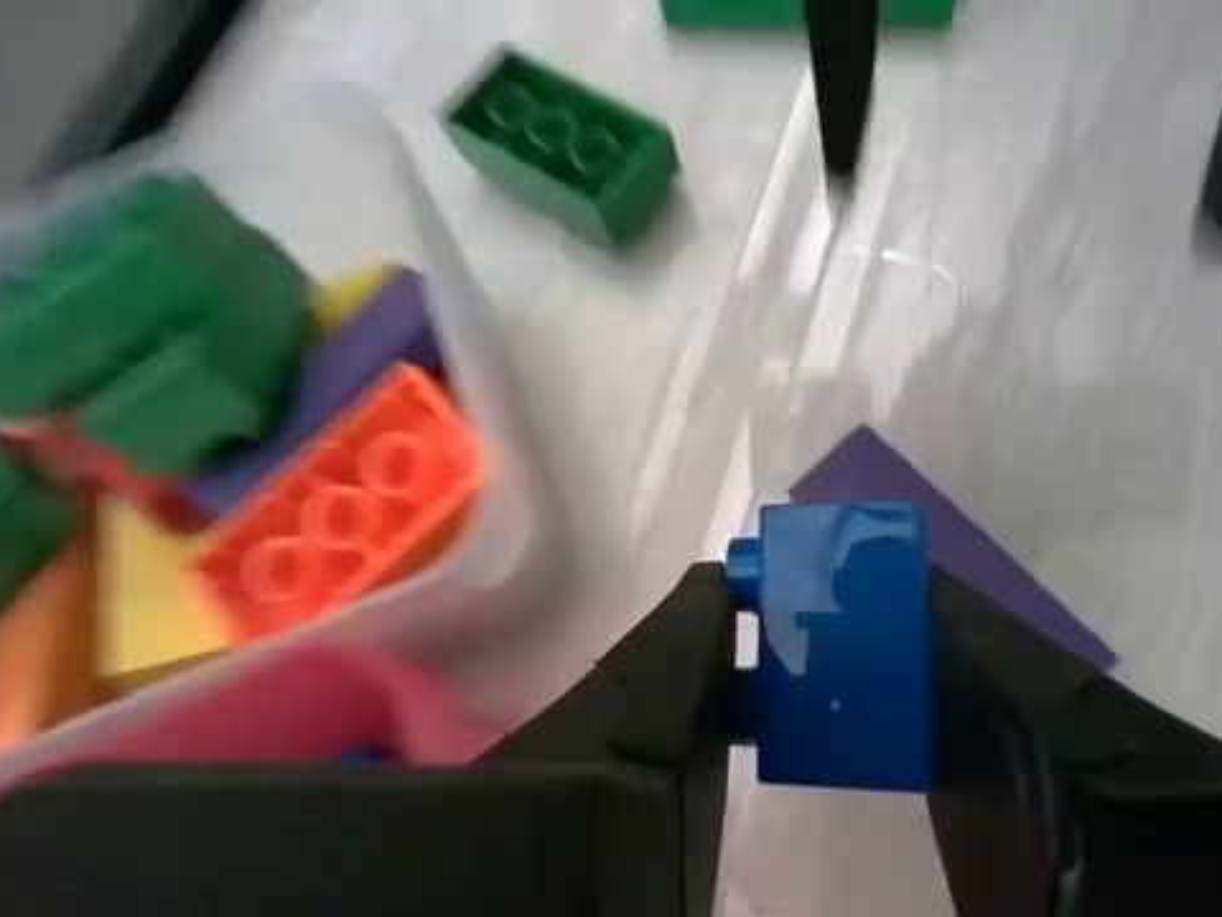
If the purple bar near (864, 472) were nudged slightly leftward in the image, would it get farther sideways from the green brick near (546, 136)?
No
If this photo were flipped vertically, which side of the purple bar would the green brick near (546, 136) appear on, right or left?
Left
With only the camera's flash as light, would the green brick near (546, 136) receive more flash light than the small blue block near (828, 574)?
No
